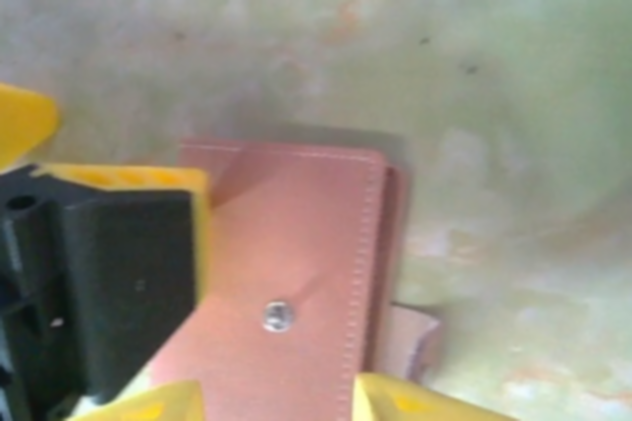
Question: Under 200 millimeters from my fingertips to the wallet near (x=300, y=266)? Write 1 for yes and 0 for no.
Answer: 1

